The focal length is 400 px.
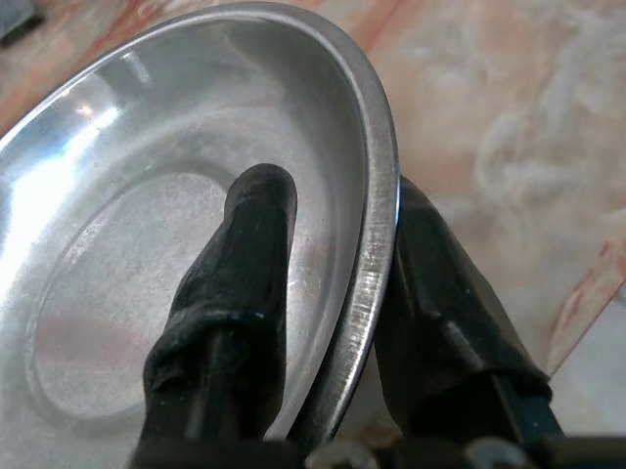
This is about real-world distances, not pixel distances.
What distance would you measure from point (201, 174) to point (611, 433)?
15.0 cm

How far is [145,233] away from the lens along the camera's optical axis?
0.511ft

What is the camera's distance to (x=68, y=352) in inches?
5.56

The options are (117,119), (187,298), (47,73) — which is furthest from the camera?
(47,73)

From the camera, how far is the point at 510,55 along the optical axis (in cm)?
17.2

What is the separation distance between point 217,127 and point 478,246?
111 millimetres

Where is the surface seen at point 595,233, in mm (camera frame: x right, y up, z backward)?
(87, -1, -119)

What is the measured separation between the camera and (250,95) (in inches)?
6.03

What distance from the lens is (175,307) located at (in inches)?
2.47

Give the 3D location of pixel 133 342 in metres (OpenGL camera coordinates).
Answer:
(-0.060, -0.038, -0.132)

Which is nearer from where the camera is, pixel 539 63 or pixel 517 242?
pixel 517 242

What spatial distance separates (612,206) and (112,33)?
1.348 ft

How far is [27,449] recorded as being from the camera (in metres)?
0.124

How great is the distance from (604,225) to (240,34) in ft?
0.451

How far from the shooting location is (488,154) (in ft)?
0.484

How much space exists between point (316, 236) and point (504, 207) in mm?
68

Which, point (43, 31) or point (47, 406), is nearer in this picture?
point (47, 406)

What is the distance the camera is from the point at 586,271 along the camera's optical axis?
11.5 centimetres

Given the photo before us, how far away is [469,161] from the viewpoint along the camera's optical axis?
148 mm

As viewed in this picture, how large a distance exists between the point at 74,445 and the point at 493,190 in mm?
159

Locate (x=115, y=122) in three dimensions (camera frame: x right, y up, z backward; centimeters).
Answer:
(-9.1, 5.0, -18.2)

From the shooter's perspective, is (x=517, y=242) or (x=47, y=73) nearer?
(x=517, y=242)

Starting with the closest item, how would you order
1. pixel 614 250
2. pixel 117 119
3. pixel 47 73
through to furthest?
pixel 614 250, pixel 117 119, pixel 47 73
